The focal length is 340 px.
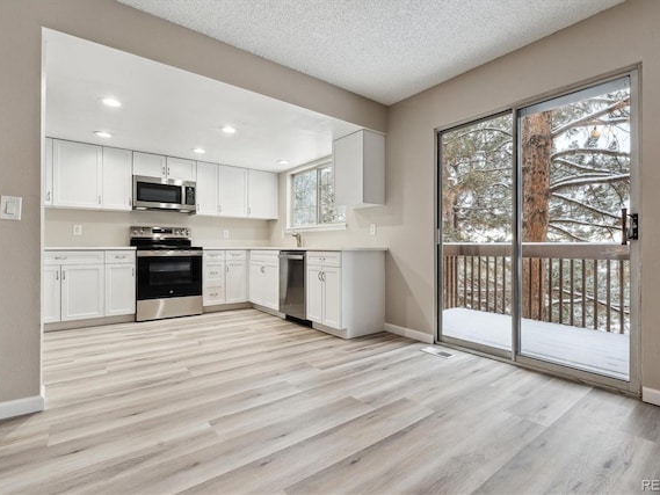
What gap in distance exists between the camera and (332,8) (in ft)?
7.32

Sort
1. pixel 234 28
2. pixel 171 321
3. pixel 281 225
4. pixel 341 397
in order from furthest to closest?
pixel 281 225, pixel 171 321, pixel 234 28, pixel 341 397

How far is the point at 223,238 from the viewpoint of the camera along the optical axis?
562 cm

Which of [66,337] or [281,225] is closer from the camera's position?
[66,337]

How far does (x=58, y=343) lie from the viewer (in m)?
3.33

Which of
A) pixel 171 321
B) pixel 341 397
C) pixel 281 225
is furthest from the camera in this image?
pixel 281 225

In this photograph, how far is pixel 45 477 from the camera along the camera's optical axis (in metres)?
1.39

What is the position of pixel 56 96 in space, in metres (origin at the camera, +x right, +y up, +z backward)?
(-2.34, 1.29, -3.03)

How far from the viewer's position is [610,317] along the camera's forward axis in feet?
10.7

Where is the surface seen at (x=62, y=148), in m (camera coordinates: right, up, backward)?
(-3.19, 1.18, -4.23)

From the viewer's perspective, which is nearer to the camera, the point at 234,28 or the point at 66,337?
the point at 234,28

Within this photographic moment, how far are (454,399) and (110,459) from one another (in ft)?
5.76

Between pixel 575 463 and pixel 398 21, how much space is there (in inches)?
106

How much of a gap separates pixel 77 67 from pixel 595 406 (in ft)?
13.3

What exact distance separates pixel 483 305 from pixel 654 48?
302 centimetres

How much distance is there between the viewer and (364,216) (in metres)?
4.06

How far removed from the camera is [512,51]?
263 centimetres

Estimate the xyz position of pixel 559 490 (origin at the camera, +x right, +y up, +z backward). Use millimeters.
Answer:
(858, -908, -1229)

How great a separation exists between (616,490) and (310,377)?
1.68m

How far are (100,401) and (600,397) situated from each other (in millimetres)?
3008

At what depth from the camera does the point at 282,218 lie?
5.77m

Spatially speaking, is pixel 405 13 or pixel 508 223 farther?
pixel 508 223

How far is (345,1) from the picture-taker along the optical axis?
2166 millimetres
